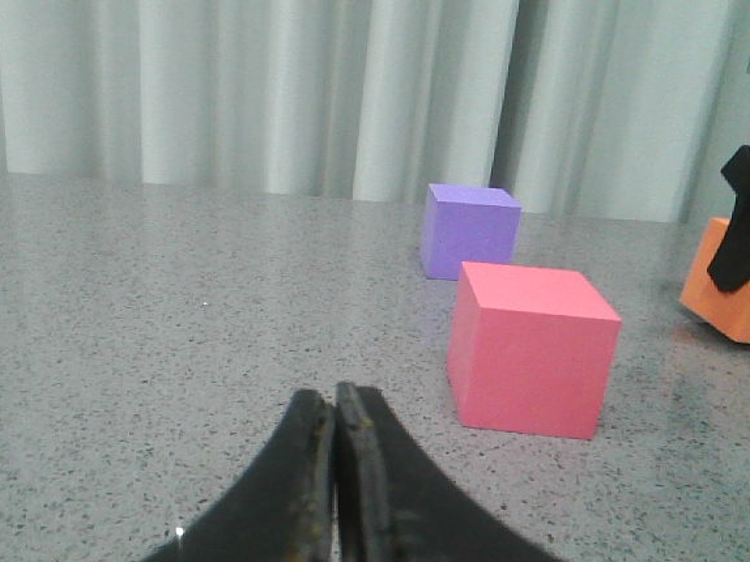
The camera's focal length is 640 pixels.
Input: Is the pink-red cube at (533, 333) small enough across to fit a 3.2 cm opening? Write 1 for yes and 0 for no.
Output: 0
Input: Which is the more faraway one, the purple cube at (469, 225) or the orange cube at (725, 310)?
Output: purple cube
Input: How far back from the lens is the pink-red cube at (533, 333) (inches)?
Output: 10.9
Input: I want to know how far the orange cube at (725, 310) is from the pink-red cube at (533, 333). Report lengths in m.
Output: 0.206
